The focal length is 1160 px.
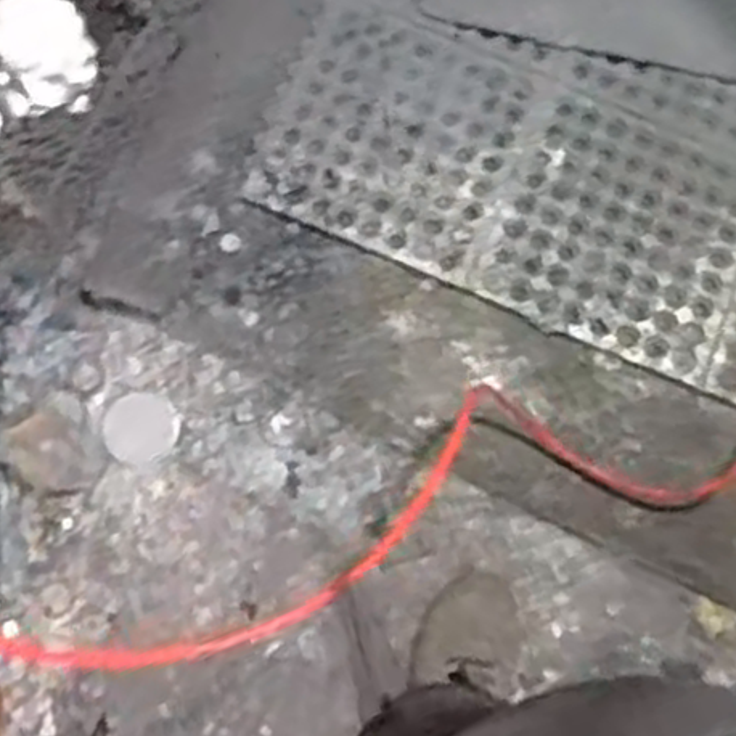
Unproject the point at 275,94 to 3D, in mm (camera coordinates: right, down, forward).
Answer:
(-120, -355, 1468)

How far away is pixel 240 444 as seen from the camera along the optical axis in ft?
4.719

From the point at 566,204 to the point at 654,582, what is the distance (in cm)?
46.3

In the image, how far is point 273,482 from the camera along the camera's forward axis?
4.687 feet

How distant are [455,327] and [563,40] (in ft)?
1.398

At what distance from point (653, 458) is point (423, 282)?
0.348 m

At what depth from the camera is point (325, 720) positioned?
1.386m

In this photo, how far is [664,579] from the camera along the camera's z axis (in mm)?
1411

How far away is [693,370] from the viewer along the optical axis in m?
1.425

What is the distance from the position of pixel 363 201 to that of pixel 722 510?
1.870ft

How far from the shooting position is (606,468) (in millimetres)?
1428

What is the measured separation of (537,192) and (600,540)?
1.403ft

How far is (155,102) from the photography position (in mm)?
1441

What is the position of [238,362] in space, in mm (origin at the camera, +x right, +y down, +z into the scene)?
(-160, -10, 1447)

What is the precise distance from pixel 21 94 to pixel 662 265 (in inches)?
40.19

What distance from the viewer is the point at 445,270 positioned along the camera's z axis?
1442 millimetres

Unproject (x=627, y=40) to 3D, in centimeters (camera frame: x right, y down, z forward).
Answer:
(34.7, -43.6, 150.3)

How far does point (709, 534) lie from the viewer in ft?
4.682
